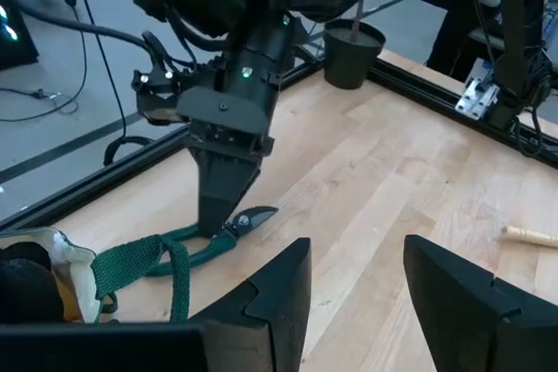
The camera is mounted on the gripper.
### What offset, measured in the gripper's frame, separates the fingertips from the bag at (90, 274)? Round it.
Left: 6 inches, down: 2 inches, forward: 3 inches.

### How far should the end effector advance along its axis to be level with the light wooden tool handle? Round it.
12 inches.

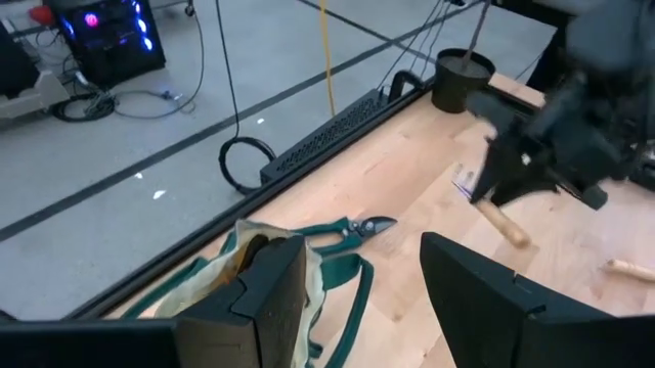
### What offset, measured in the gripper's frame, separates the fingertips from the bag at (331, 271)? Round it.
Left: 0 inches, down: 5 inches, forward: 6 inches.

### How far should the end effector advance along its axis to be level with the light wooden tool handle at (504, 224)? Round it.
9 inches.

